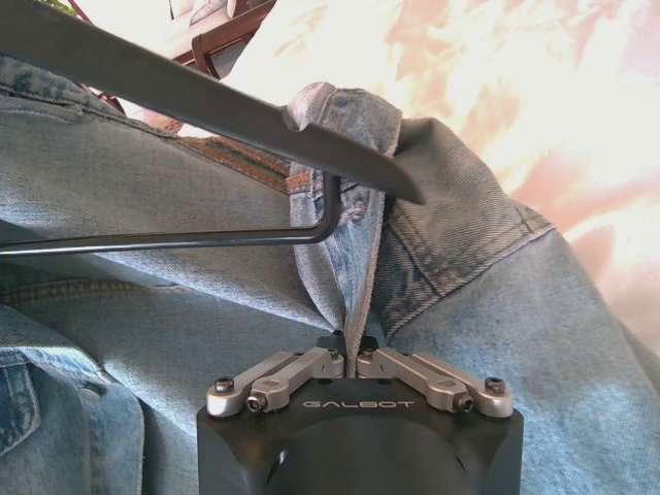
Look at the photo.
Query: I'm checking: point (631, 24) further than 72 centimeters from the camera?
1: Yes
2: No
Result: 2
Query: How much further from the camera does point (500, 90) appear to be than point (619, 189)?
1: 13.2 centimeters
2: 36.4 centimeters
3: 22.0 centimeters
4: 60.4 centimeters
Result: 1
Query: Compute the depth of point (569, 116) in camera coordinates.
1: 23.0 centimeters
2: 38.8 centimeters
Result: 2
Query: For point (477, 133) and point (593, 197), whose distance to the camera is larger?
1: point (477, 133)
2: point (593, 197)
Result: 1
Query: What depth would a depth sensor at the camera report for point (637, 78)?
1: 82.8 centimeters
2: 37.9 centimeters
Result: 2
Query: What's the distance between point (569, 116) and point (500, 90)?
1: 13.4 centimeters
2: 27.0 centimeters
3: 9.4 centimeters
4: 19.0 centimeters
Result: 3
